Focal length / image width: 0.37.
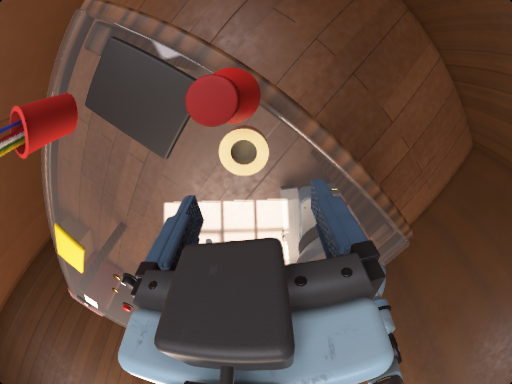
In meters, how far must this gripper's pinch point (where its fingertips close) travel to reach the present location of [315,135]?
0.19

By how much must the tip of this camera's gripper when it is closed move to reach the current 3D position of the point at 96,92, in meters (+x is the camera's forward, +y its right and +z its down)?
(0.047, -0.257, -0.169)

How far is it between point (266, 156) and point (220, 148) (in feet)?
0.21

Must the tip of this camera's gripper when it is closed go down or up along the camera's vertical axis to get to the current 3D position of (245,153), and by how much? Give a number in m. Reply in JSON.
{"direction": "up", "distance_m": 0.064}

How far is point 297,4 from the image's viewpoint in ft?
2.11

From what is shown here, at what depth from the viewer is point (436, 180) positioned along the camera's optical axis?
1160mm

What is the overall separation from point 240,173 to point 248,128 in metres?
0.07

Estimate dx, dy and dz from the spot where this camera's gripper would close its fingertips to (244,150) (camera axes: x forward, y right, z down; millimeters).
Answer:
(118, -15, -68)

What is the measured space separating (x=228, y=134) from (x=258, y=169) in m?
0.06

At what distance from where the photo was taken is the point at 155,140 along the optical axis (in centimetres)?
25.4

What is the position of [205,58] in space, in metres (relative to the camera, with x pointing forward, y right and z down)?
(0.225, -0.073, -0.194)

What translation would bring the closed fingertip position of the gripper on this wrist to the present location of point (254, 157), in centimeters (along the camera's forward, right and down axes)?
(11.2, 0.0, -5.7)

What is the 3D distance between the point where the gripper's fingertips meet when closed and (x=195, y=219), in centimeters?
5.0

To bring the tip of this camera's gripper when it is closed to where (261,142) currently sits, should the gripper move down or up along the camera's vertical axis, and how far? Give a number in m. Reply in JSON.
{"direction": "up", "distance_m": 0.073}

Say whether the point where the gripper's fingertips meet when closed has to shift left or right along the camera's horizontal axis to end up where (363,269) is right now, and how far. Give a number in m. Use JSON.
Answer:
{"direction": "right", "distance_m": 0.042}

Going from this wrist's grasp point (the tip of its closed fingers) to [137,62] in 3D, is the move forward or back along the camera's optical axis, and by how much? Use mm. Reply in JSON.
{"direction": "forward", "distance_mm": 34}

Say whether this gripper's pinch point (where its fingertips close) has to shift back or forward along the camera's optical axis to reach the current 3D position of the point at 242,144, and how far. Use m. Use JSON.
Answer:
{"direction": "forward", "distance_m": 0.113}

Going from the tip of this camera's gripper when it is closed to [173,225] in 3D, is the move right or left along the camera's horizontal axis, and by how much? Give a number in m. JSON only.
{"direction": "left", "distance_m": 0.053}

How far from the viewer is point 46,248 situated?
1.35 meters

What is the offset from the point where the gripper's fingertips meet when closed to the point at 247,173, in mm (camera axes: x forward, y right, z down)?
(112, -10, -34)
